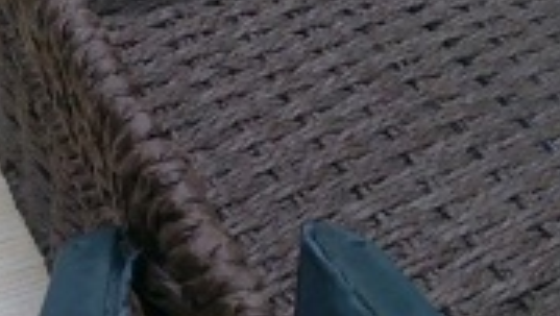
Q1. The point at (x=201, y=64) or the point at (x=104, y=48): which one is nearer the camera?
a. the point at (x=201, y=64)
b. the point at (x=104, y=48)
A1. b.

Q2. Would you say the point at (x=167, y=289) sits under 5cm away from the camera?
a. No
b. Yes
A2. a.

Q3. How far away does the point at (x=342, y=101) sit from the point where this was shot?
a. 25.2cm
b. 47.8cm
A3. a.

